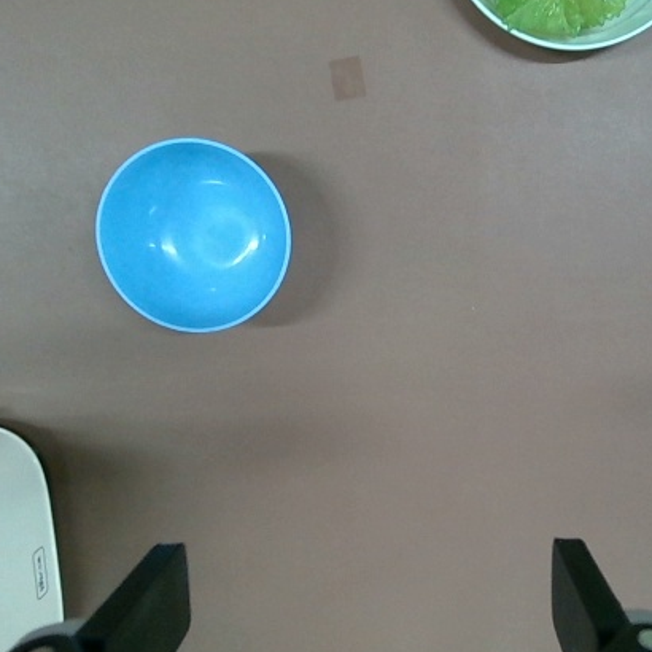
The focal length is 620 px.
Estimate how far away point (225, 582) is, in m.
0.53
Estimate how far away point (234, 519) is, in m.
0.52
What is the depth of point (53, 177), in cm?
46.8
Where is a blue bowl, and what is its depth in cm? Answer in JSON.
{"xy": [193, 225], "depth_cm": 46.8}
